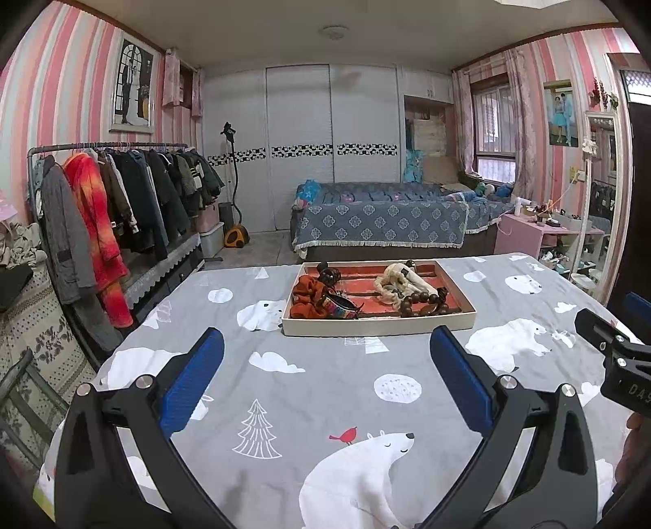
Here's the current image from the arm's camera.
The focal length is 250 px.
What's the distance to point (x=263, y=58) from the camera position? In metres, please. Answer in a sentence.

The estimated depth of point (x=263, y=58) from the camera is 2.717 m.

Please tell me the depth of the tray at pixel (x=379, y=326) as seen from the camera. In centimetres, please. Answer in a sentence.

The camera sees the tray at pixel (x=379, y=326) at a depth of 38.0 cm.

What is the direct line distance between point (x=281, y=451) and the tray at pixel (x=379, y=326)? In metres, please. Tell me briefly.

Straight-line distance, point (x=281, y=451) to the tray at pixel (x=379, y=326): 0.239 m.

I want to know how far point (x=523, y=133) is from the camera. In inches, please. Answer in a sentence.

The distance between the lens and point (x=523, y=133) is 68.9 in.

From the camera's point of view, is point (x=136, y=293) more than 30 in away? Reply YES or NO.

YES.

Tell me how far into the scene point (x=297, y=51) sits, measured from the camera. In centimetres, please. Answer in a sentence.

In this image, the depth of point (x=297, y=51) is roughly 260.5 cm.

